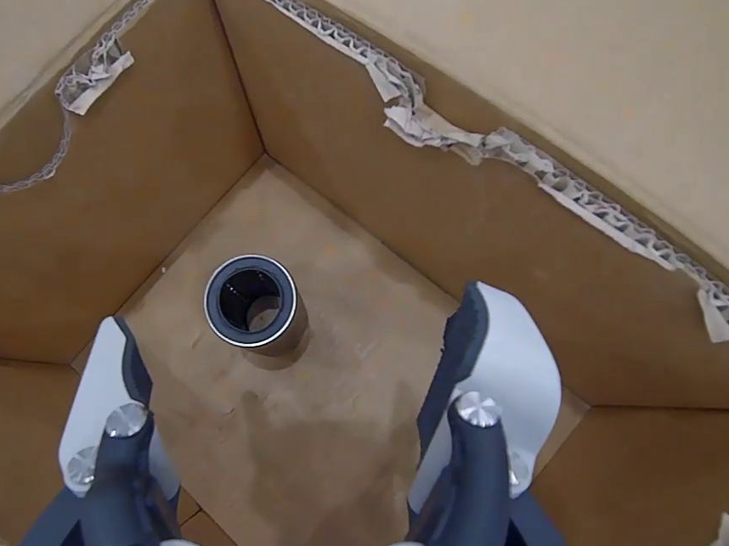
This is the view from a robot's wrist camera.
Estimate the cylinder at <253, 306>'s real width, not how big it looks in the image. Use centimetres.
5.4 centimetres
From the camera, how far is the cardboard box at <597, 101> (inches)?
4.8 inches
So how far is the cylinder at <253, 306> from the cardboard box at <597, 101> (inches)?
8.2 inches
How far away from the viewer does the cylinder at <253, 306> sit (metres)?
0.270 metres
